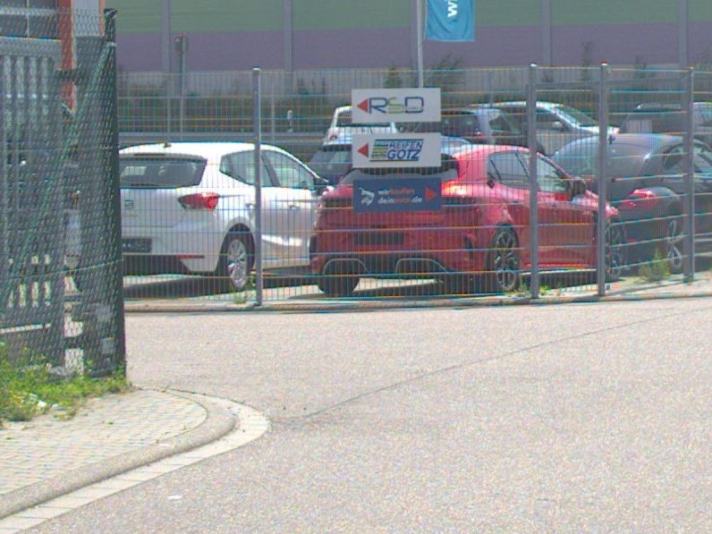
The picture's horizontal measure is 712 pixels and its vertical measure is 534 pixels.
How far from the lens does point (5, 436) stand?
551 inches

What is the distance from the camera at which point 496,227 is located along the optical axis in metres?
27.8

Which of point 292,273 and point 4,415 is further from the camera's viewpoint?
point 292,273

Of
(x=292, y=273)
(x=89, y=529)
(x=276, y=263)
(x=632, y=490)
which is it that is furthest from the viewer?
(x=276, y=263)

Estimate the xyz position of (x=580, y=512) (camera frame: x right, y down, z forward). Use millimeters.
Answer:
(858, 933, 11737)

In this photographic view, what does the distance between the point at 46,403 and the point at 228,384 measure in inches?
124

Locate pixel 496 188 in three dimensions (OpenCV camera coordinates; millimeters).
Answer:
(1281, -707, 27785)

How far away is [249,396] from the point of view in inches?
673

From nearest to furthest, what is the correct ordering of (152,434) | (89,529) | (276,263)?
1. (89,529)
2. (152,434)
3. (276,263)

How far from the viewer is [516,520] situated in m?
11.5

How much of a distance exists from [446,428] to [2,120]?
3.25 metres

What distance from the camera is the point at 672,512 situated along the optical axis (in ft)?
38.7

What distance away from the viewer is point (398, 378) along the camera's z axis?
17.9 m

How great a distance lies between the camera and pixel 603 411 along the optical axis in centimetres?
1581

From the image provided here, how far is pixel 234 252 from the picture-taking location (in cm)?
2901

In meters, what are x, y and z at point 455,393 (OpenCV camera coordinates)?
(0.55, 0.69, 16.92)

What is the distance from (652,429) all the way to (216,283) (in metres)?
15.4

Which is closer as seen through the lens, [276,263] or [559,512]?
[559,512]

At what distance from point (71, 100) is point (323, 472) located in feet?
15.6

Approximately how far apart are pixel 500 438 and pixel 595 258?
15.2 meters

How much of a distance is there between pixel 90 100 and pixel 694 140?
13146 mm

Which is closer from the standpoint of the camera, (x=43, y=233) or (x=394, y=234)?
(x=43, y=233)

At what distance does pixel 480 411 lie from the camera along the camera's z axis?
1582 cm
